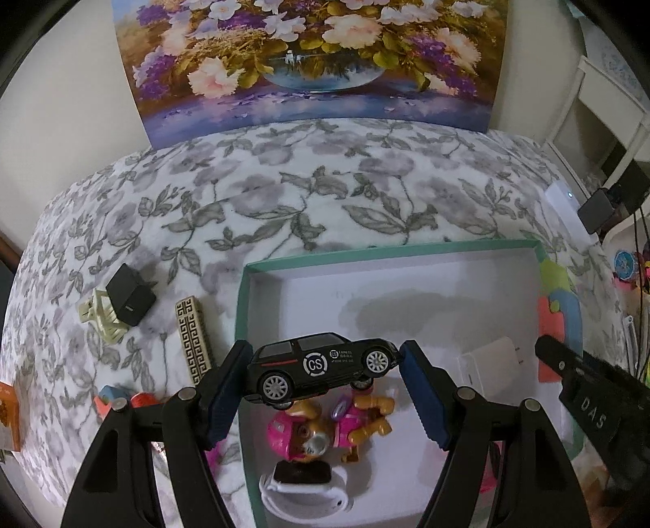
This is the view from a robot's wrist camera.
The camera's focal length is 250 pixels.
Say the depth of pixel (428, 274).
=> about 20.5cm
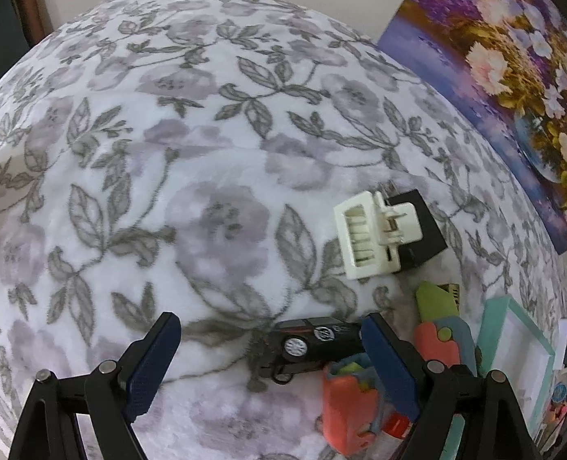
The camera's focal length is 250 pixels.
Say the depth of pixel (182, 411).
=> about 11.2cm
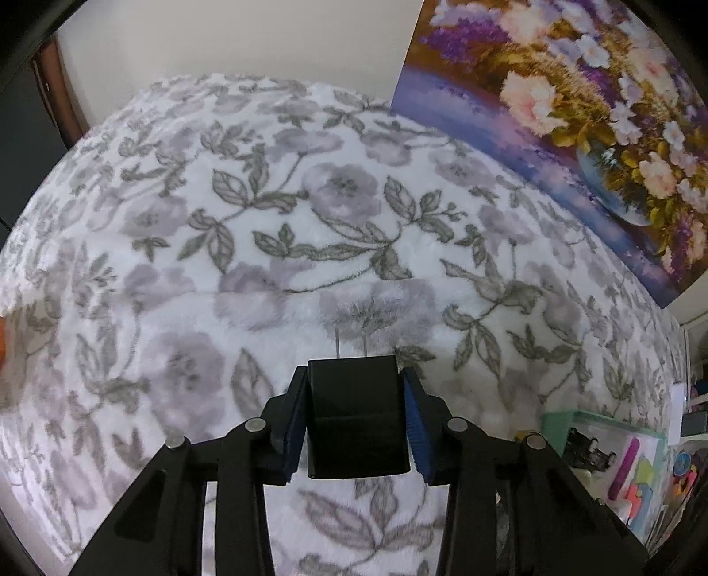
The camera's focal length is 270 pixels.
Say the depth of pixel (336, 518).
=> about 12.8cm
